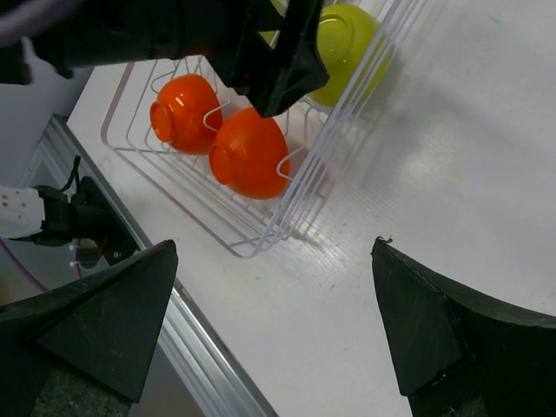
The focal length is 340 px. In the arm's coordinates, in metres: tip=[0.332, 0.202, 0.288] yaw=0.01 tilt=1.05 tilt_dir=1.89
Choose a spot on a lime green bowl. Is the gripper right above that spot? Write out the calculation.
Lime green bowl: pixel (348, 29)
Going straight down, the gripper lands at: (396, 242)
Gap right in the picture ~ -0.025 m
Gap up in the picture ~ 0.220 m
Picture right, in the arm's axes = (cos(yaw), sin(yaw)) = (cos(0.01), sin(0.01)) = (1.000, 0.010)
Picture up, in the arm's axes = (-sin(yaw), cos(yaw)) = (-0.010, 1.000)
Move = gap right * picture right + gap up * picture up = -0.025 * (1.000, 0.010) + 0.220 * (-0.010, 1.000) = (-0.027, 0.220) m
Target = tip + move = (0.332, 0.202) + (-0.027, 0.220) = (0.305, 0.422) m
Length of the move = sqrt((-0.027)**2 + 0.220**2) = 0.222 m
Lined up (within 0.02 m)? 0.222 >= 0.02, so no
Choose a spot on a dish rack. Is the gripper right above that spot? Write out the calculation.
Dish rack: pixel (314, 173)
Going straight down, the gripper lands at: (396, 242)
Gap right in the picture ~ -0.085 m
Gap up in the picture ~ 0.082 m
Picture right, in the arm's axes = (cos(yaw), sin(yaw)) = (cos(0.01), sin(0.01)) = (1.000, 0.010)
Picture up, in the arm's axes = (-sin(yaw), cos(yaw)) = (-0.010, 1.000)
Move = gap right * picture right + gap up * picture up = -0.085 * (1.000, 0.010) + 0.082 * (-0.010, 1.000) = (-0.086, 0.081) m
Target = tip + move = (0.332, 0.202) + (-0.086, 0.081) = (0.246, 0.283) m
Length of the move = sqrt((-0.086)**2 + 0.081**2) = 0.118 m
Lined up (within 0.02 m)? 0.118 >= 0.02, so no
